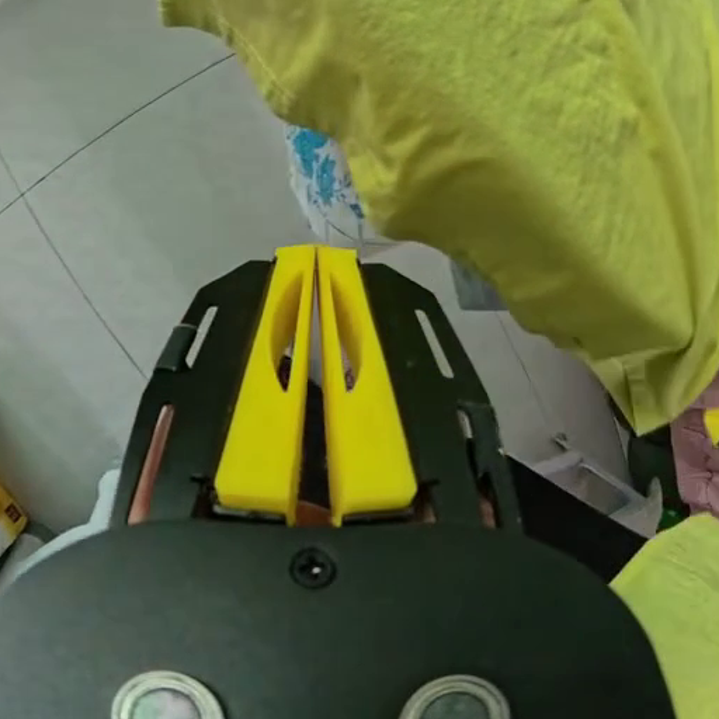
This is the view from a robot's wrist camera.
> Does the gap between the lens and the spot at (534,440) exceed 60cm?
Yes.
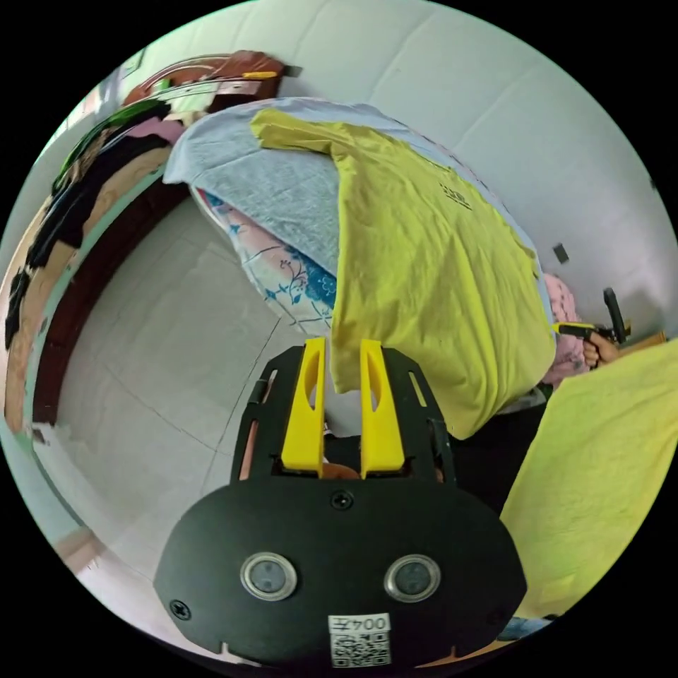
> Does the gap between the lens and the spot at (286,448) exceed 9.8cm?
No.
